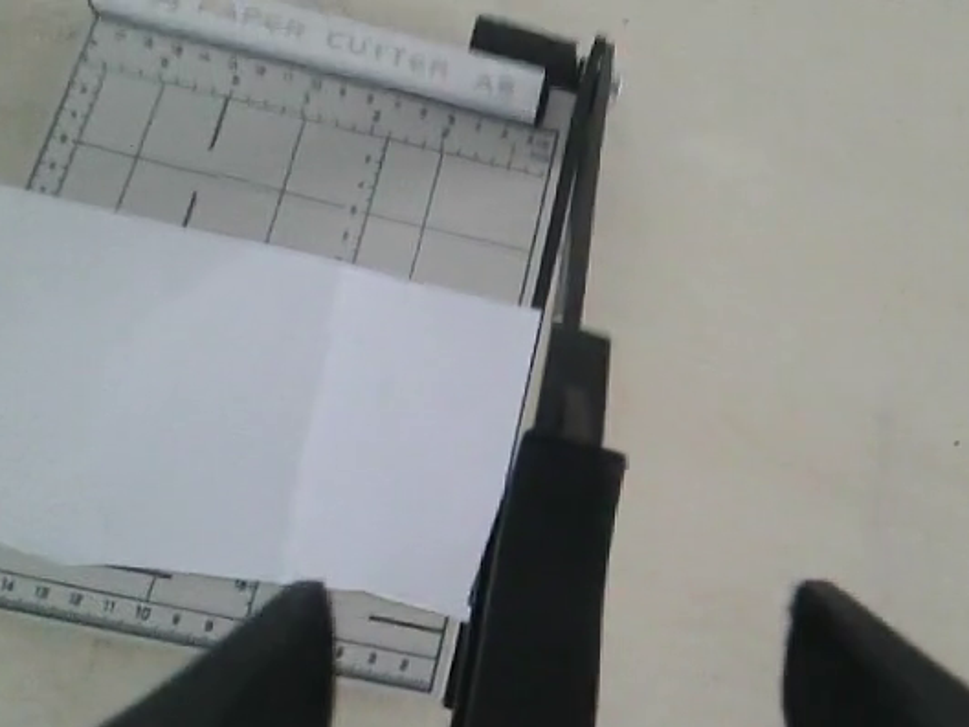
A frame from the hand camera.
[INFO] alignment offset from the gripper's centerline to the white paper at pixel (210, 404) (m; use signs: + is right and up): -0.112, -0.029
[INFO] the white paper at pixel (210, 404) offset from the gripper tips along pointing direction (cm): 17.5
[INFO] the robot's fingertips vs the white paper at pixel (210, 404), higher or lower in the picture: lower
